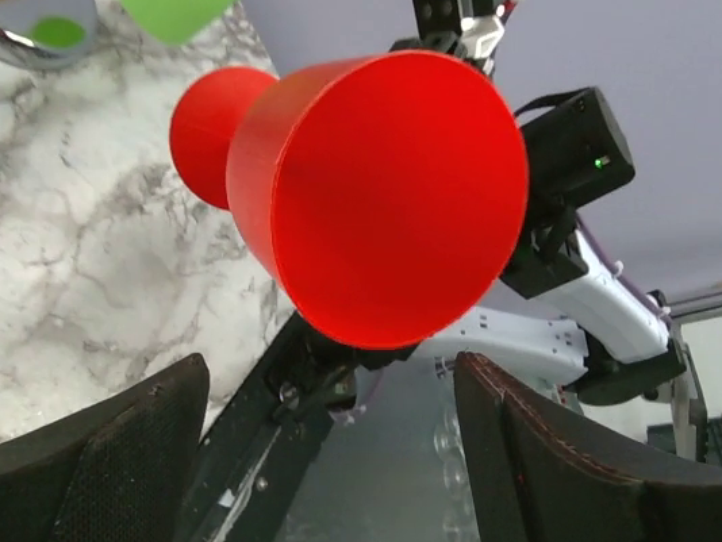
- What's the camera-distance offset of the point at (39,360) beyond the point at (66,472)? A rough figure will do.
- My estimate is 28cm.
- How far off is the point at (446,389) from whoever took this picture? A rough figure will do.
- Estimated at 94cm.
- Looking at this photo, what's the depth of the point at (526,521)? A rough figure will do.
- Approximately 9cm.
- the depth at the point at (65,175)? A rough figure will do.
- Close to 42cm.
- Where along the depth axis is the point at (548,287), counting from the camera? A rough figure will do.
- That's 45cm.
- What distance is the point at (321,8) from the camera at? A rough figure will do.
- It's roughly 73cm from the lens.
